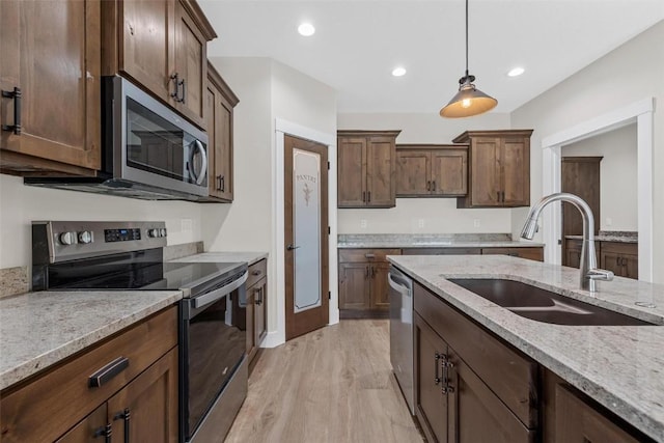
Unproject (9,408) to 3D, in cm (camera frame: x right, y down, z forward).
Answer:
(-58, 34, 56)

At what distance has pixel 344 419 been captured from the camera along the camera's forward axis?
189 centimetres

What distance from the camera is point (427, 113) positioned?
4.56 meters

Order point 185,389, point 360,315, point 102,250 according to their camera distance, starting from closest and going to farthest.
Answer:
point 185,389, point 102,250, point 360,315

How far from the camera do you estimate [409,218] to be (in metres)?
4.53

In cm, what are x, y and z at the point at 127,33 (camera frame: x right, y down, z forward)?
(-79, -73, 120)

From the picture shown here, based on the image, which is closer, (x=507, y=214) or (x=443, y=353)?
(x=443, y=353)

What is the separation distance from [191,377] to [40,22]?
130 cm

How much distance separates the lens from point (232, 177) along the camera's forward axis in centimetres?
293

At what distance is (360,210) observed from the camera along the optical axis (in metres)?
4.42

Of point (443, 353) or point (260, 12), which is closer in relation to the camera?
point (443, 353)

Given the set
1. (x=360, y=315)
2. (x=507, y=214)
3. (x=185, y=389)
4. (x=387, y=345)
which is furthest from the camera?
(x=507, y=214)

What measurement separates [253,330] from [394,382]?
45.4 inches

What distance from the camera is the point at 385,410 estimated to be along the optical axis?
1.98 metres

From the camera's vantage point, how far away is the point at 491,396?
0.92m

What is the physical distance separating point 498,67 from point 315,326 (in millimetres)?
3433

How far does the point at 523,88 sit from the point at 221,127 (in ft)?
11.9

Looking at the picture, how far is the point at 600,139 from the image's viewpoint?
507 centimetres

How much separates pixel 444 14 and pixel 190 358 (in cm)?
289

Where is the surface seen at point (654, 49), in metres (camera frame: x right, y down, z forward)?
(2.66, -1.42, 2.54)

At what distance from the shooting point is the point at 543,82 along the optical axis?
365 cm

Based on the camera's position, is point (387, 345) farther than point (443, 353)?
Yes

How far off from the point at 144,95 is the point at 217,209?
175cm
